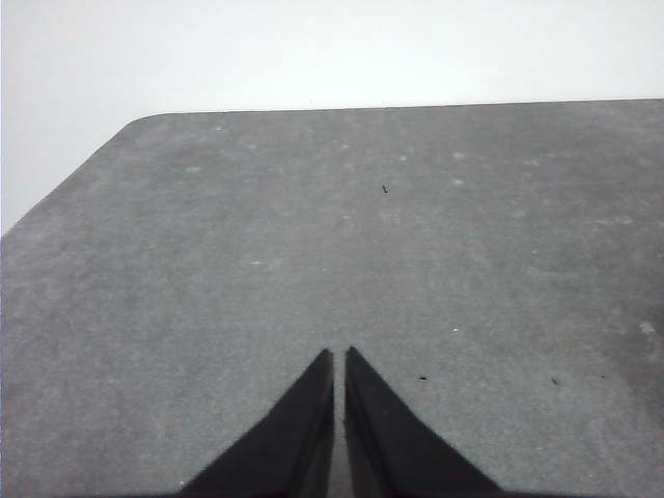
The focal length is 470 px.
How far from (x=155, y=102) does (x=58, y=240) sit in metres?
0.351

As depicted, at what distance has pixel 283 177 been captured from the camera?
0.505 meters

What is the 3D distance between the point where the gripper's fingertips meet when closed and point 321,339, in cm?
17.6

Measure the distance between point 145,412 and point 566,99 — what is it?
711 millimetres

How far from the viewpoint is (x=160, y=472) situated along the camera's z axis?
225 mm

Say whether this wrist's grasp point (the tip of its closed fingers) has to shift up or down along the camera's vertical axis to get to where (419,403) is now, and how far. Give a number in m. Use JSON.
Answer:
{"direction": "down", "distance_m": 0.053}

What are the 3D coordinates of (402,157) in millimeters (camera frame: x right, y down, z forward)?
(72, -107, 545)

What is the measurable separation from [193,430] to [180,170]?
350 millimetres

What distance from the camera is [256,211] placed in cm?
44.3

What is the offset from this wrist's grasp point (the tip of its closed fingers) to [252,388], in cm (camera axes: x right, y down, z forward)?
(-5.0, 4.9, 14.3)

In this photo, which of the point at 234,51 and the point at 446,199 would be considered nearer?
the point at 446,199

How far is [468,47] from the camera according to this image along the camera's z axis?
66.5 cm

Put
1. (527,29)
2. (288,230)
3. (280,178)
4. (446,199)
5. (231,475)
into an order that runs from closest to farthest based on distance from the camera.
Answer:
(231,475), (288,230), (446,199), (280,178), (527,29)

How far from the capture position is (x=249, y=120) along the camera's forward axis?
0.673 meters

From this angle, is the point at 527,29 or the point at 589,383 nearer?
the point at 589,383

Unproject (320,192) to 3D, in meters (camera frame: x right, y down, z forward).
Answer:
(-0.020, -0.057, 0.474)

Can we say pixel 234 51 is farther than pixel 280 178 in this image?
Yes

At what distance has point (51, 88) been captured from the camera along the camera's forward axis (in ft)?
2.204

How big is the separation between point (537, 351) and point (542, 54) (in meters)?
0.543

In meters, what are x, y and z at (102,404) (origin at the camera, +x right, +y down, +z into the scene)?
(-0.131, 0.085, 0.261)

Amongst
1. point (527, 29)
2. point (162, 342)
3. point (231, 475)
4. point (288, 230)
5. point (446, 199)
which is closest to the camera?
point (231, 475)

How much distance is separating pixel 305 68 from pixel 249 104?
0.098 m

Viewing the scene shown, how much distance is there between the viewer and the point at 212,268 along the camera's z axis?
0.367 meters

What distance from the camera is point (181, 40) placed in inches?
25.53

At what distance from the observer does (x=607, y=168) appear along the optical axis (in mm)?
502

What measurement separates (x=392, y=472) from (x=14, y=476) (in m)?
0.238

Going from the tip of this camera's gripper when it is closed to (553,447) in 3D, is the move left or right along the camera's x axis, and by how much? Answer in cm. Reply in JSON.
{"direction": "right", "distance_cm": 10.3}
